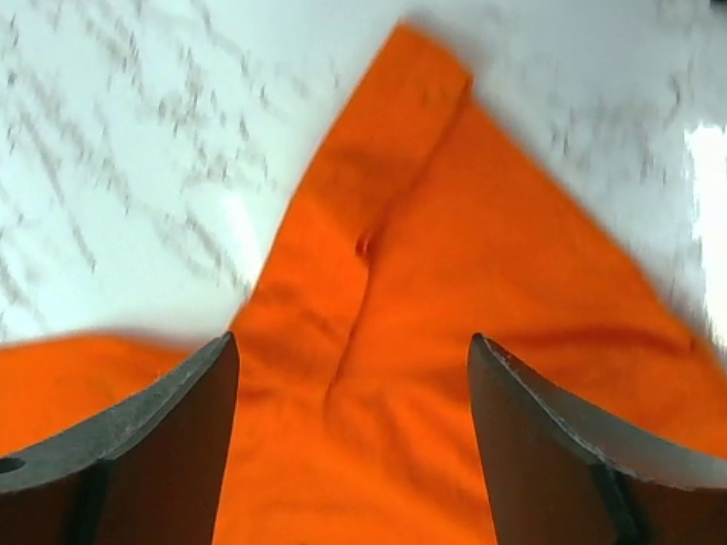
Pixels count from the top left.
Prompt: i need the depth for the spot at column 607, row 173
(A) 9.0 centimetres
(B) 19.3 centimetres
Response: (B) 19.3 centimetres

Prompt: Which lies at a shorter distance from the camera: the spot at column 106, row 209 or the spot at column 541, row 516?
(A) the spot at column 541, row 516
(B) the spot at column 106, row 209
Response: (A) the spot at column 541, row 516

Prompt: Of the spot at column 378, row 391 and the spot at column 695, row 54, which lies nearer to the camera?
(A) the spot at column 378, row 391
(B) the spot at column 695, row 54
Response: (B) the spot at column 695, row 54

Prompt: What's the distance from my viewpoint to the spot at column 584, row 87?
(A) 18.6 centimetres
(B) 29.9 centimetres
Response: (A) 18.6 centimetres

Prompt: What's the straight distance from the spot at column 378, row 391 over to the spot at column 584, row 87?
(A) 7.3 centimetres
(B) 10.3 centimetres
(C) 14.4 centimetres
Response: (C) 14.4 centimetres

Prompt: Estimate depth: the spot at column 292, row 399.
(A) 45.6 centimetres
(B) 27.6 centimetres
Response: (B) 27.6 centimetres

